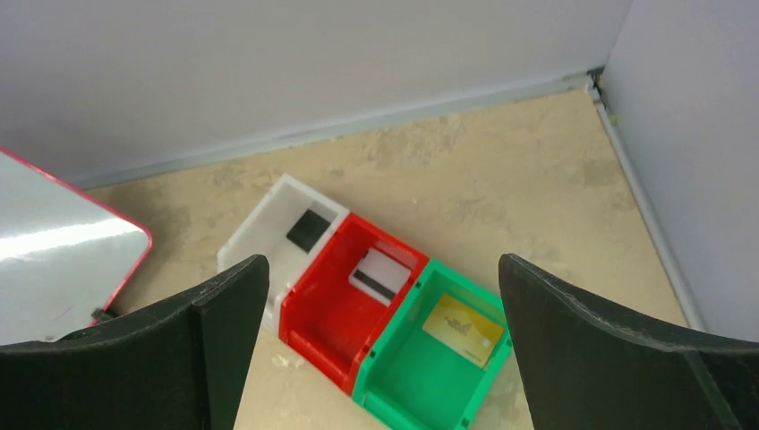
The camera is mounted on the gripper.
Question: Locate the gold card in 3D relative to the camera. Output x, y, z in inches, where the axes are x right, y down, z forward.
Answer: 3.4, 5.0, 18.9

